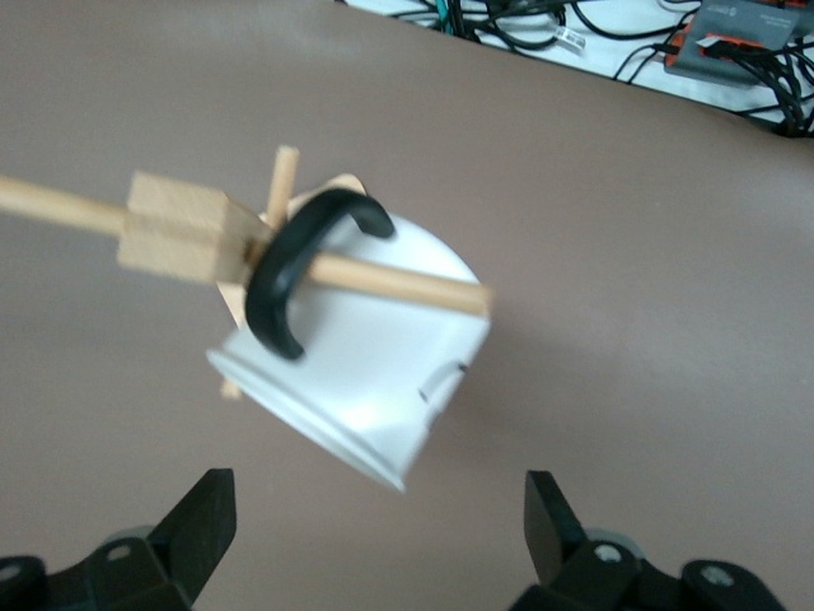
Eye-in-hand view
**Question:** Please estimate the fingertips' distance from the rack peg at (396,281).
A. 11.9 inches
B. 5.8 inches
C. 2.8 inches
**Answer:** C.

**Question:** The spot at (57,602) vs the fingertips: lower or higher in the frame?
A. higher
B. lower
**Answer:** B.

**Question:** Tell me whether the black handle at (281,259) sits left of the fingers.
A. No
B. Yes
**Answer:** B.

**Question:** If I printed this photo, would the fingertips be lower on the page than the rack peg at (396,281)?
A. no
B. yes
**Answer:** B.

